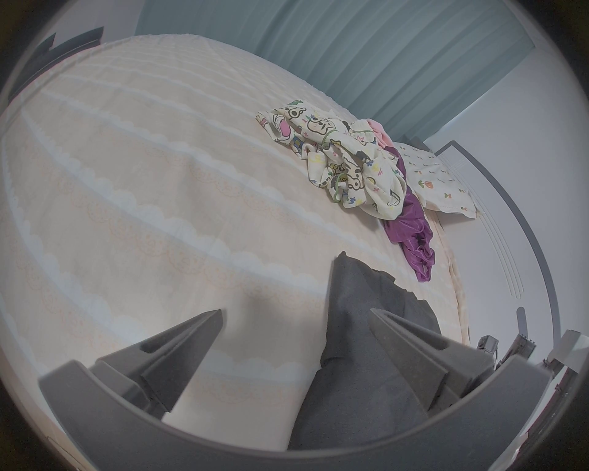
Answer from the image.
Q: What's the z-distance of the surface at column 196, row 321 from the camera?
1) 68 mm
2) 39 mm
3) 208 mm
4) 119 mm
A: 1) 68 mm
Q: Tell me the distance from the viewpoint to the surface at column 266, row 158.
1) 403 mm
2) 43 mm
3) 91 mm
4) 192 mm
A: 4) 192 mm
Q: Now find how far the surface at column 337, row 233 is from the surface at column 266, row 158.
1) 219 mm
2) 133 mm
A: 2) 133 mm
Q: Along the viewing direction, how far away is the surface at column 154, row 213?
1) 169 mm
2) 98 mm
A: 2) 98 mm
Q: How far is the surface at column 337, row 233 from me, looking through this camera?
1) 198 mm
2) 387 mm
A: 1) 198 mm
